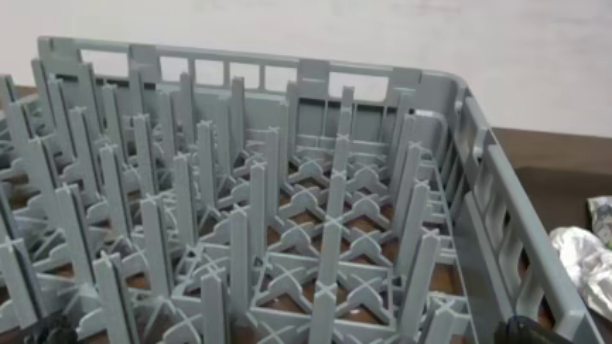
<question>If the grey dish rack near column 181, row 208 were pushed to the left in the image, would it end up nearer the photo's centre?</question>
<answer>no</answer>
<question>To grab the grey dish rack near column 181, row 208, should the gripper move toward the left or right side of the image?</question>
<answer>left</answer>
